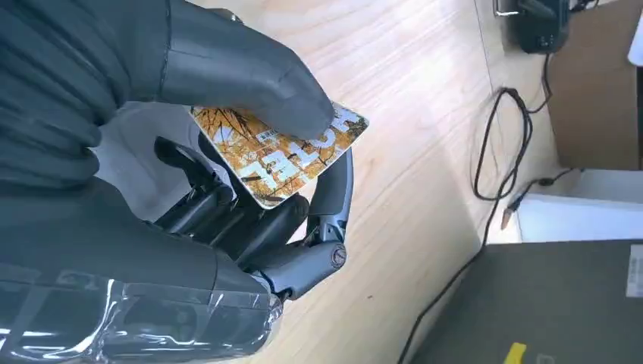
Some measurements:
[INFO] the yellow-printed card at (x=282, y=156) camera depth (inches): 4.8
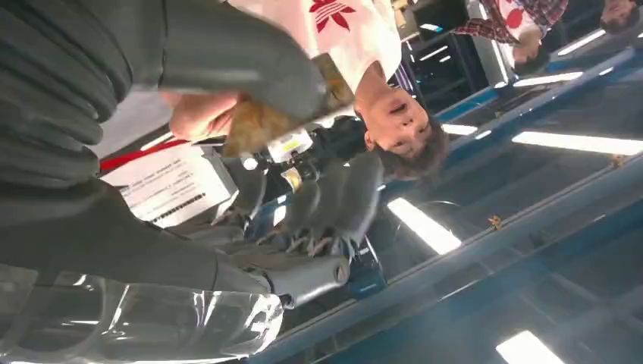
[INFO] pixel (x=373, y=287) camera depth (inches): 76.4
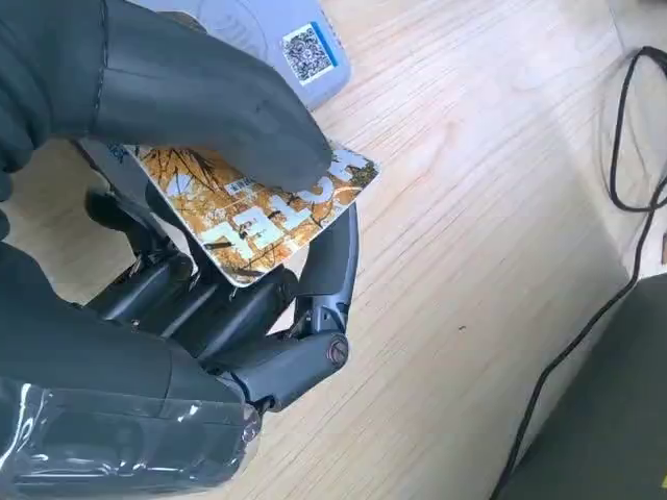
[INFO] the printed plastic card at (x=264, y=214) camera depth (inches): 4.8
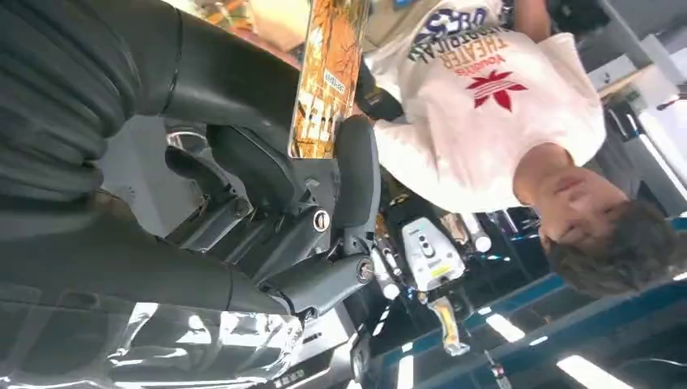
[INFO] pixel (x=488, y=126) camera depth (inches): 30.3
